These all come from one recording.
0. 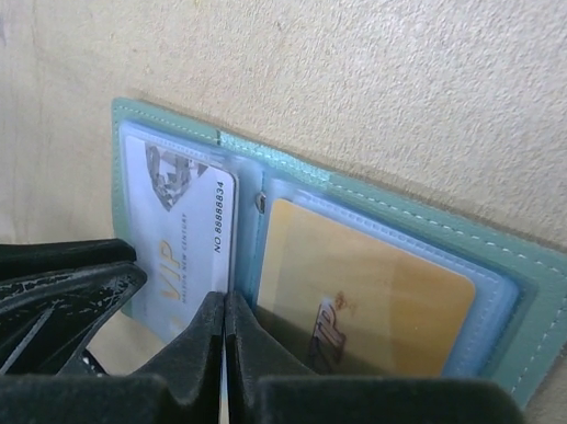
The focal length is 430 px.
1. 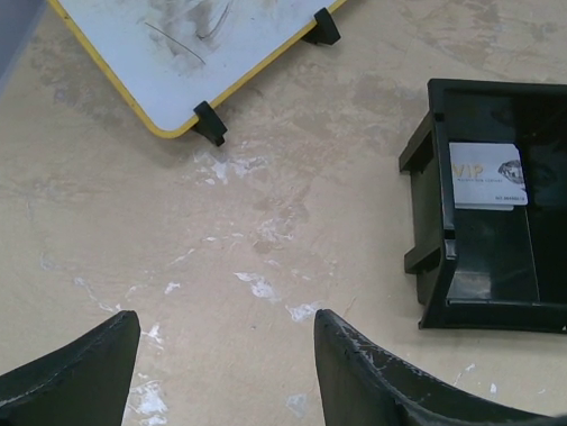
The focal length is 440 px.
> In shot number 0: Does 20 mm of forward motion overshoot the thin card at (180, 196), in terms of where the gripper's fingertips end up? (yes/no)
no
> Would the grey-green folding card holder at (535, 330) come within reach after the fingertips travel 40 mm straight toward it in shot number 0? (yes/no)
no
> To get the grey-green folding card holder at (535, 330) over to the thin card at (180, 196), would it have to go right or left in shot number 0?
left
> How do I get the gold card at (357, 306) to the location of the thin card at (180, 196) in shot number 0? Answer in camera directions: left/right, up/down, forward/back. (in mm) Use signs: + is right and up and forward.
-53, 35, 37
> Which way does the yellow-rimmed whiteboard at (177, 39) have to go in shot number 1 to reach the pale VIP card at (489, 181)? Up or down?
down
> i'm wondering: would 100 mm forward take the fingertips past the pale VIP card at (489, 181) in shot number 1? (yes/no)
no
